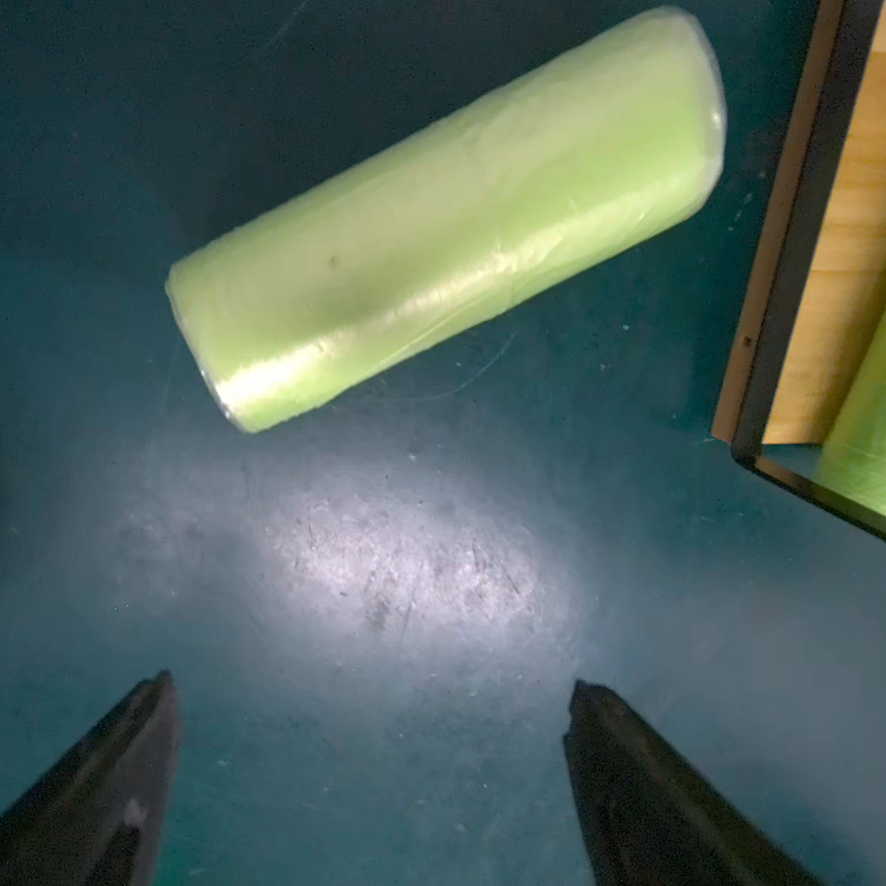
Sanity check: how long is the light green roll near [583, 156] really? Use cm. 13.8
